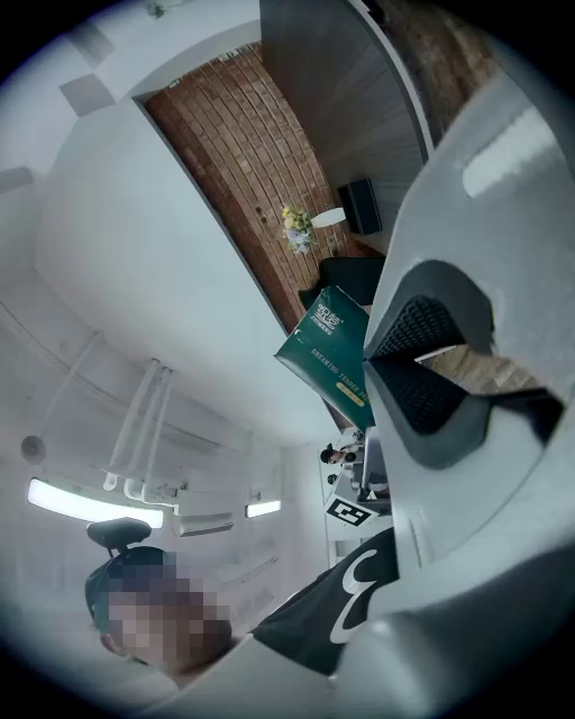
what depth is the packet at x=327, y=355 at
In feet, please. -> 0.4 feet
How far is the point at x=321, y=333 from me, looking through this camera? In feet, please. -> 0.4 feet
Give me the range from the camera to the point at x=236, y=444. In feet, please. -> 8.4 feet
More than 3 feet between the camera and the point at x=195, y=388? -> yes
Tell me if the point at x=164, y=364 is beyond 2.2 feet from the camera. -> yes
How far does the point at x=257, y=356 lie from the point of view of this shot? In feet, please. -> 4.9 feet
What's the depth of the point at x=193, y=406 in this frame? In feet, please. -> 6.9 feet
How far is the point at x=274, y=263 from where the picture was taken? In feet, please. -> 3.4 feet
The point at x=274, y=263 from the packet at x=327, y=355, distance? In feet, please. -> 3.6 feet
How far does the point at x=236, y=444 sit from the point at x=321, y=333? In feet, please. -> 9.7 feet
